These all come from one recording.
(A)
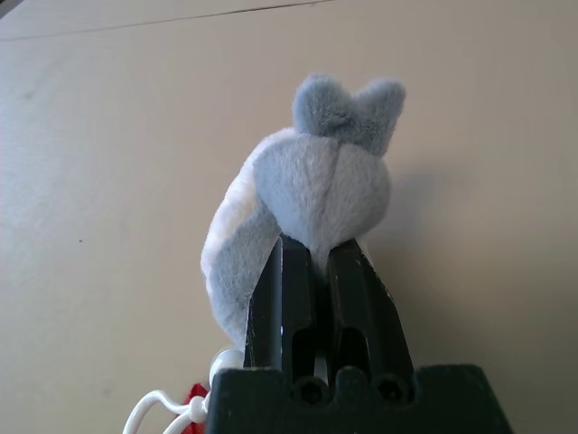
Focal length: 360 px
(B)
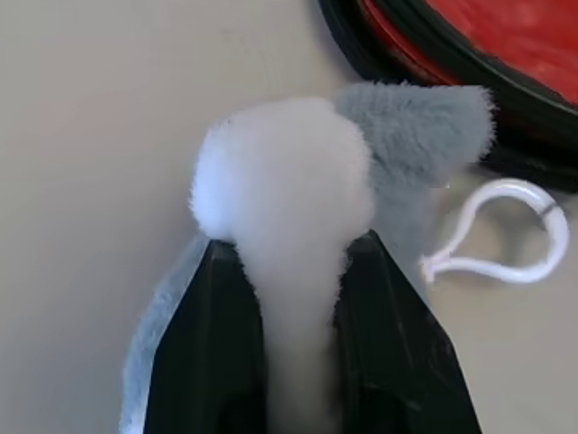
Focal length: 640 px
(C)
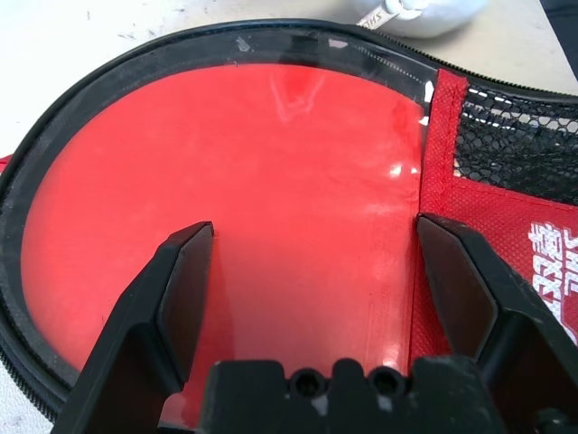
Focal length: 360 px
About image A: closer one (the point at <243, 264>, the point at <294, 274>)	the point at <294, 274>
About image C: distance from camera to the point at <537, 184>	13 centimetres
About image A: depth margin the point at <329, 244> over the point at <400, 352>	3 centimetres
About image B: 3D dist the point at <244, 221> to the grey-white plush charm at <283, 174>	1 centimetre
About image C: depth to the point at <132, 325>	7 centimetres
